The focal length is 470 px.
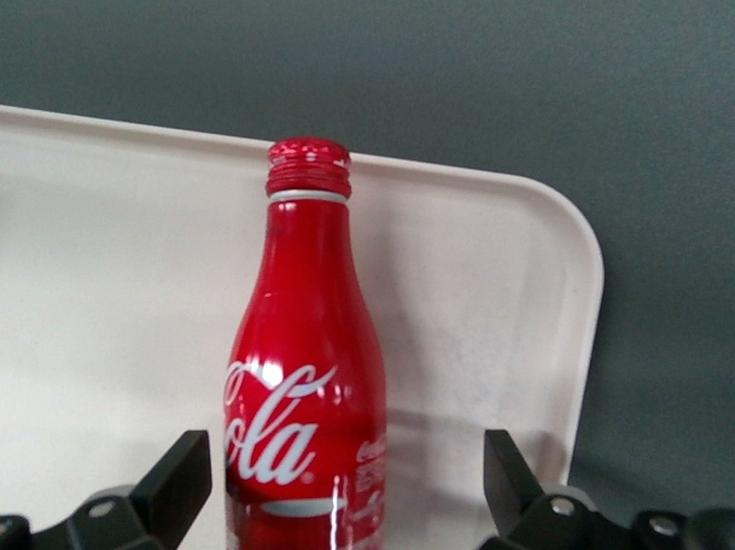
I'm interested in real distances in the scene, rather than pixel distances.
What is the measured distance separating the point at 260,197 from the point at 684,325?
0.559 ft

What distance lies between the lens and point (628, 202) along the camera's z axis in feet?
0.563

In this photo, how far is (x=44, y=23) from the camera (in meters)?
0.230

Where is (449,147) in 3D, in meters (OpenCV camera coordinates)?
(0.033, -0.051, 0.186)

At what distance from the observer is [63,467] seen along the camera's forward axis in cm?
20.3

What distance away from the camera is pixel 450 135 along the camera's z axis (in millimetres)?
187

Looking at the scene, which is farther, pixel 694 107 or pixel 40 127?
pixel 40 127

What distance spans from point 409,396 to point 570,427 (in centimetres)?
5.8

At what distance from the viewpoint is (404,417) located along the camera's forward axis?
0.583ft

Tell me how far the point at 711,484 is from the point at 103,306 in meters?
0.249

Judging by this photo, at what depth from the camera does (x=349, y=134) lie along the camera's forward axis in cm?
19.5

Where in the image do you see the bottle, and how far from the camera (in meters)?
[307, 388], 0.133 meters

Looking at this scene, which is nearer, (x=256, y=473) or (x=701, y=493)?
(x=256, y=473)

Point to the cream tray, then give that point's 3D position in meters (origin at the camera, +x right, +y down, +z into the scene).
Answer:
(486,303), at (0.045, 0.011, 0.176)

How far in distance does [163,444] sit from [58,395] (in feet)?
0.187

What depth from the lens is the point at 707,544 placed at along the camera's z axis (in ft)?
0.268

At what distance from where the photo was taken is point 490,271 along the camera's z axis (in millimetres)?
177

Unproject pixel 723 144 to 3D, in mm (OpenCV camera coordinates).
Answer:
(130, -48, 168)

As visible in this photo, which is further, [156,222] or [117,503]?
[156,222]
